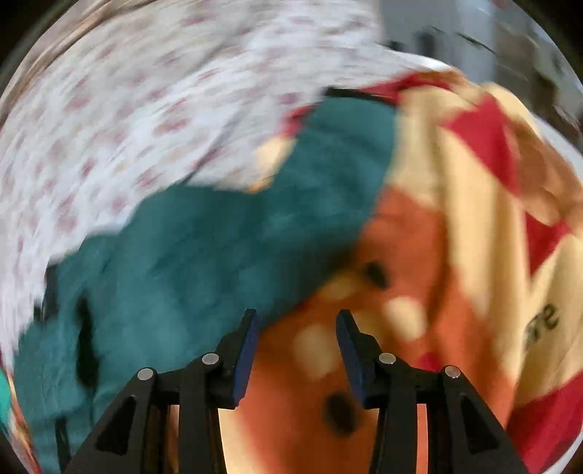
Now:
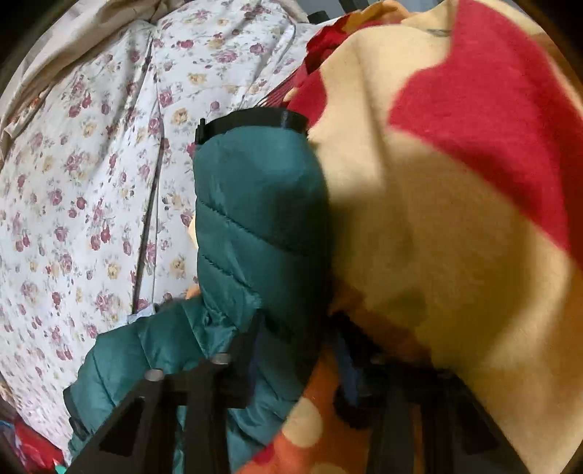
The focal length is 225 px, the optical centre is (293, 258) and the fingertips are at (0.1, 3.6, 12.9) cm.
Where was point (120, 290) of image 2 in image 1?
[171, 173]
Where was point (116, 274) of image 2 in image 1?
[175, 159]
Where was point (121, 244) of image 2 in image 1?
[193, 137]
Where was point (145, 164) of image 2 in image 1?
[241, 89]
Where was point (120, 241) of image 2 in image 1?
[193, 135]
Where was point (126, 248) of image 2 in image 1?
[198, 142]
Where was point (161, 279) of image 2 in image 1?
[216, 178]
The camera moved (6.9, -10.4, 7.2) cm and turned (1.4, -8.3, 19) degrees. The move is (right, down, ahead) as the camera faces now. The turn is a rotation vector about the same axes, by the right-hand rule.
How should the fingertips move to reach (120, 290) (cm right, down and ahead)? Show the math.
Match in image 1: (171, 173)
Lens distortion: too large to triangulate
Depth by eye ≈ 24.1 cm
Right of the camera ≈ -23.8 cm
Down from the camera ≈ 4.4 cm
Offset = (right, down, depth) - fingertips = (-23.8, 4.4, 24.1) - (0.1, 3.6, 12.9) = (-23.9, 0.8, 11.2) cm
Between the fingers? no
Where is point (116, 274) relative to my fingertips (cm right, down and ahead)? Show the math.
Match in image 1: (175, 159)
Lens distortion: too large to triangulate
Depth by eye ≈ 23.8 cm
Right of the camera ≈ -24.4 cm
Down from the camera ≈ 2.2 cm
Offset = (right, down, depth) - fingertips = (-24.4, 2.2, 23.8) - (0.1, 3.6, 12.9) = (-24.5, -1.4, 10.9) cm
Between the fingers? no
